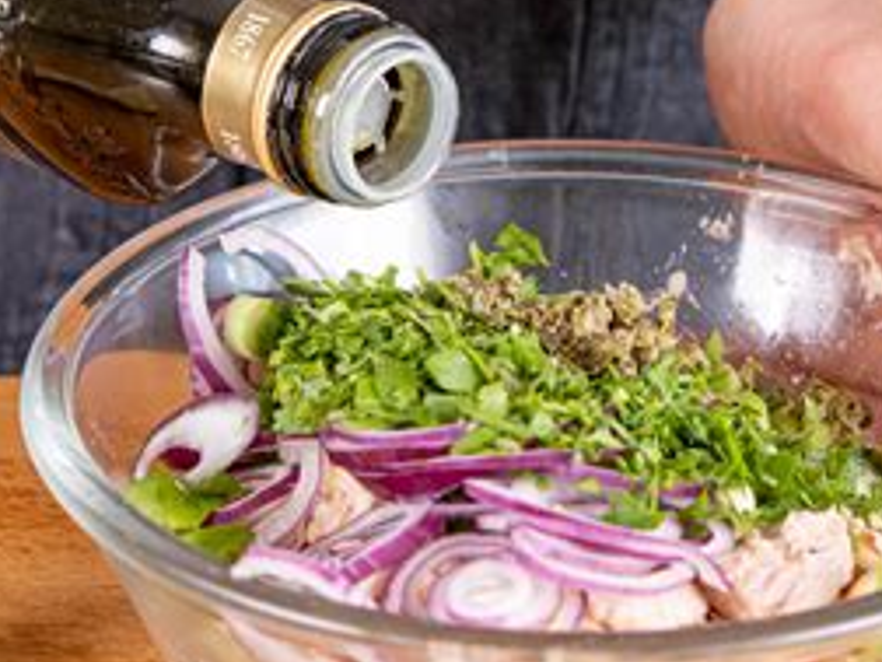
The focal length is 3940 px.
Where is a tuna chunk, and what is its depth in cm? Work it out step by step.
Position in the image: (789, 565)
Edges: (715, 604), (848, 537)
Size in the image = √((848 − 715)² + (604 − 537)²) = 149 px
True size ≈ 3.1 cm
Distance = focal length × true size / size in the image = 3940 × 3.1 / 149 = 82.0 cm
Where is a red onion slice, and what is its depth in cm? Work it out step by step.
Position in the image: (596, 530)
Edges: (463, 485), (726, 579)
Size in the image = √((726 − 463)² + (579 − 485)²) = 279 px
True size ≈ 5.8 cm
Distance = focal length × true size / size in the image = 3940 × 5.8 / 279 = 81.9 cm
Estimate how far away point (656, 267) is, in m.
0.979
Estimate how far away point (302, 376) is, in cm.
87.8
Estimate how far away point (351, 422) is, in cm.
85.3
